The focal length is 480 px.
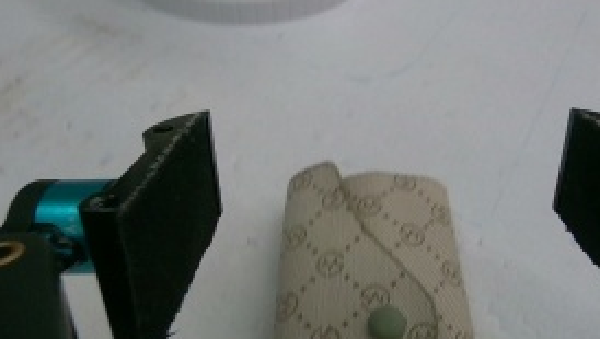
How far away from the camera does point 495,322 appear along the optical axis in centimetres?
15.7

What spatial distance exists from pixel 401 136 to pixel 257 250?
0.09 m

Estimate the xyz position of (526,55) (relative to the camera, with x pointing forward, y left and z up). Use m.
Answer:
(0.258, -0.129, 0.065)

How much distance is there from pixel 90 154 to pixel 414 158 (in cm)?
14.0

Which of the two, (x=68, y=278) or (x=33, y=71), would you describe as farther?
(x=33, y=71)

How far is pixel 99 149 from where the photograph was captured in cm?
21.7

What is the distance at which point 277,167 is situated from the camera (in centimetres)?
20.6

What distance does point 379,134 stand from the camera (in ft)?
0.71

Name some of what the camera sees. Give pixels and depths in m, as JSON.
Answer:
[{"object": "beige patterned pouch", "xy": [375, 307], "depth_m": 0.131}]

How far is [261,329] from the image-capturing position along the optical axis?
0.16 meters

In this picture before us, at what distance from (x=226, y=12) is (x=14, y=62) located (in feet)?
0.37

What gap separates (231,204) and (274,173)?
0.02m

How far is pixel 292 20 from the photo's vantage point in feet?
0.93

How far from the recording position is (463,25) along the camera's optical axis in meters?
0.28

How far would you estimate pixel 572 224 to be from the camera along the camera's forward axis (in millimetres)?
100

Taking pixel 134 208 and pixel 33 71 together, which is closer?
pixel 134 208

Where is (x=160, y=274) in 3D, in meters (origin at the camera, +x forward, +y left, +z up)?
(0.083, 0.023, -0.018)

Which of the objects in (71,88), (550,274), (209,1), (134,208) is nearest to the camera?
(134,208)
